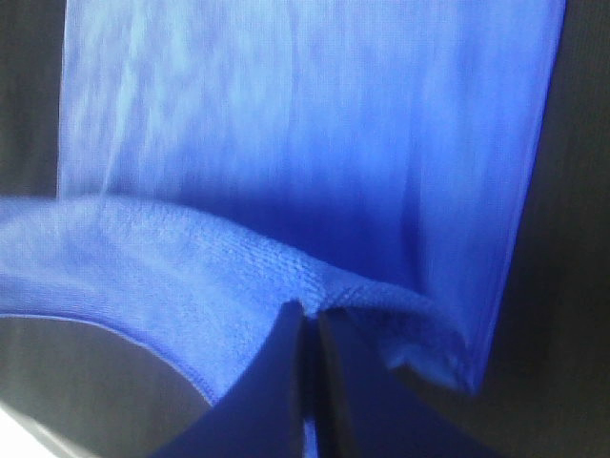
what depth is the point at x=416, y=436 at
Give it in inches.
2.5 inches.
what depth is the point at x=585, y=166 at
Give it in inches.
6.4 inches.
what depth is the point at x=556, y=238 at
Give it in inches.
6.6 inches.
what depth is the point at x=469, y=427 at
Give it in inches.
7.3 inches.
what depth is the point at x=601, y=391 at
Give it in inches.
6.4 inches.
